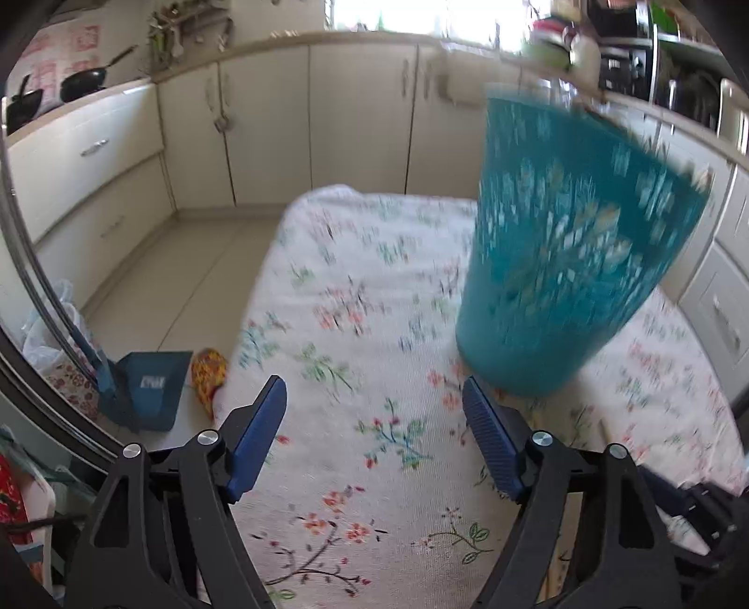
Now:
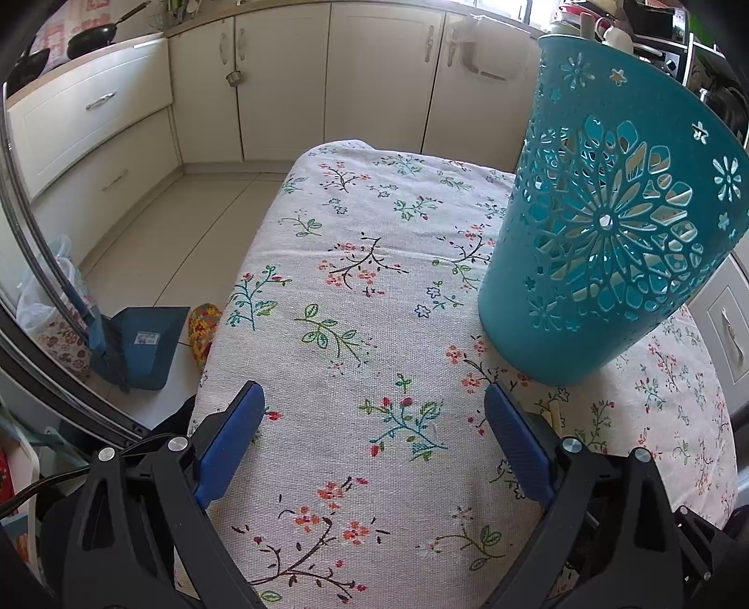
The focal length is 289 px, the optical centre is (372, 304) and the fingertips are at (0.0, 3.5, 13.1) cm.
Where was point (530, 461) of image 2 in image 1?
[500, 455]
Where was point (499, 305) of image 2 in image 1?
[470, 331]
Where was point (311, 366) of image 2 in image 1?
[311, 396]
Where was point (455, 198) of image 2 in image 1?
[433, 236]
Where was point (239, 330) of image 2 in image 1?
[248, 370]
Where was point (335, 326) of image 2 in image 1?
[329, 361]
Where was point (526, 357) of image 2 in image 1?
[500, 374]
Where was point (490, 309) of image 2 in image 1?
[464, 335]
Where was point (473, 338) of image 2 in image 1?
[451, 363]
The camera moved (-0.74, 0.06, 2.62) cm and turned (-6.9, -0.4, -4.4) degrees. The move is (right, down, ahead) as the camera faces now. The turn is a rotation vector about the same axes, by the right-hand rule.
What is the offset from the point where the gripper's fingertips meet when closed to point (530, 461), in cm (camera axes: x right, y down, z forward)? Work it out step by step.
In image 1: (500, 455)
Lens distortion: too large to triangulate
Estimated depth ≈ 7.0 cm
Right of the camera ≈ 4.9 cm
Down from the camera ≈ 4.8 cm
Offset = (right, down, depth) − fingertips = (4.9, 4.8, 7.0) − (0.0, 3.5, 13.1) = (4.9, 1.3, -6.1) cm
Between the fingers? no
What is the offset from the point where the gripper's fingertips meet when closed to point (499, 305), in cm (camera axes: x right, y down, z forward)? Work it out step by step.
In image 1: (470, 331)
Lens distortion: too large to triangulate
Estimated depth ≈ 14.8 cm
Right of the camera ≈ 7.0 cm
Down from the camera ≈ 0.1 cm
Offset = (right, down, depth) − fingertips = (7.0, 0.1, 14.8) − (0.0, 3.5, 13.1) = (7.0, -3.4, 1.7) cm
Between the fingers? no
